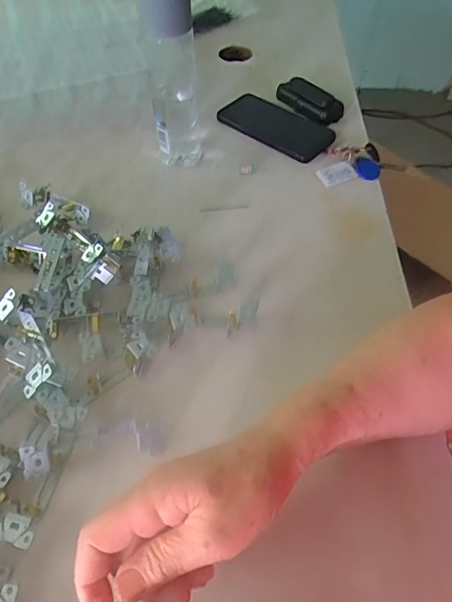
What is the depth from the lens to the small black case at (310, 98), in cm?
65.1
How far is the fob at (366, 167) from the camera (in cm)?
57.8
